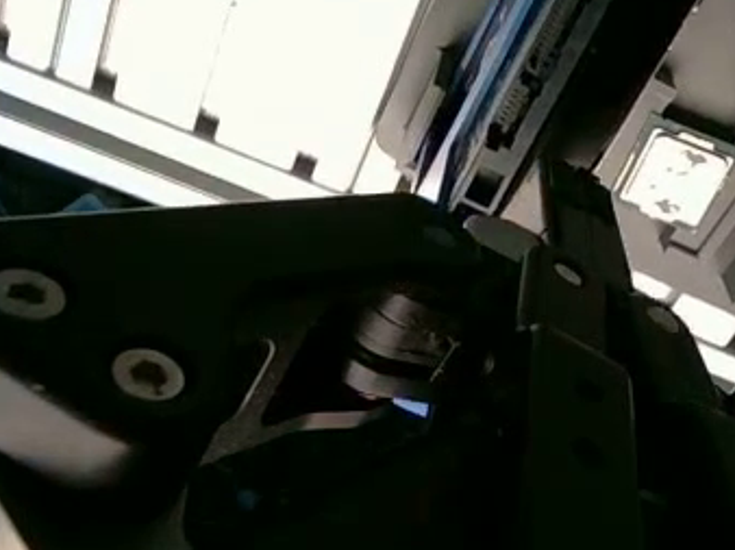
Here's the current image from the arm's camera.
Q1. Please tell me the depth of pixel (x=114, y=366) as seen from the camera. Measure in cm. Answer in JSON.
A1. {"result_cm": 7.8}

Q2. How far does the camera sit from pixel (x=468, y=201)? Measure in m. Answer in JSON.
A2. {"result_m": 0.171}

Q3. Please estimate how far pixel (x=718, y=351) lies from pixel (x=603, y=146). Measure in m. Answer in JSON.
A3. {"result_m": 0.235}

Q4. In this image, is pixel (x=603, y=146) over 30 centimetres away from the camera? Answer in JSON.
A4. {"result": false}

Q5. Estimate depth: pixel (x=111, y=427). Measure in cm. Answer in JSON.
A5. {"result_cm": 7.3}

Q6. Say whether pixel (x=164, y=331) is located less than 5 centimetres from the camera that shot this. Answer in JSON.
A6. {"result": false}

